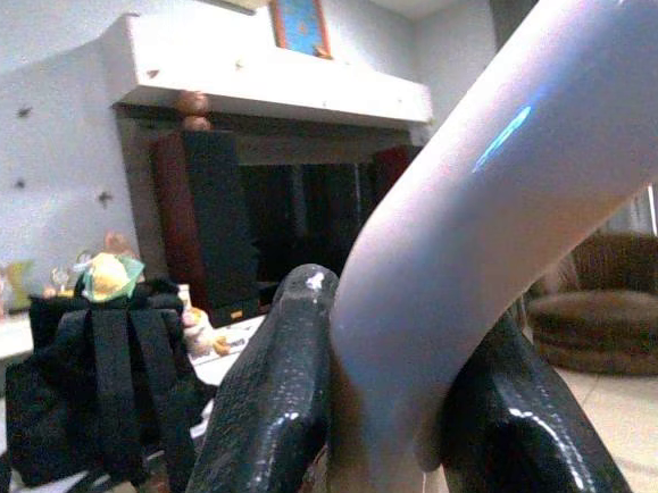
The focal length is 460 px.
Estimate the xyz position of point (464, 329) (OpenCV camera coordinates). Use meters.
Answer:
(0.018, 0.011, 0.061)

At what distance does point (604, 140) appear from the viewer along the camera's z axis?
0.057 meters

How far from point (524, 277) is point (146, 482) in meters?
0.709

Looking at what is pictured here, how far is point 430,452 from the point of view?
0.070 metres

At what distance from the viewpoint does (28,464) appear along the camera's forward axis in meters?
0.635

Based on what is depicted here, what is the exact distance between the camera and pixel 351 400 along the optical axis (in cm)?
6.7

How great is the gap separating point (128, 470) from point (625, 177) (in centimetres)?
69.2

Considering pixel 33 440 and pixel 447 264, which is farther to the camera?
pixel 33 440

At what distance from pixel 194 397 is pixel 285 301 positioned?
0.727m

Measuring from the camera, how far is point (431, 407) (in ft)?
0.216

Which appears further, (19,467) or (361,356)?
(19,467)

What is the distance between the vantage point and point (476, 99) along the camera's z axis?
6.2 cm

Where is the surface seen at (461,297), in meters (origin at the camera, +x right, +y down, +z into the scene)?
(0.017, 0.007, 0.060)

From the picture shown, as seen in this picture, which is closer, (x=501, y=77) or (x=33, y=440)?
(x=501, y=77)

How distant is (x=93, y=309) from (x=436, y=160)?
68.1 centimetres

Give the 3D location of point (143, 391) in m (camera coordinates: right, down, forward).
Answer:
(-0.251, 0.197, 0.634)

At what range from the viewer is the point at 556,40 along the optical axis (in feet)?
0.188

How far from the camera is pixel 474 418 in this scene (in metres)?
0.059

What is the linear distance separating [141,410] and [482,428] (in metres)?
0.675

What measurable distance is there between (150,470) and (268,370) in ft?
2.260

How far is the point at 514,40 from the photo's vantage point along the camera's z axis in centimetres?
6.3
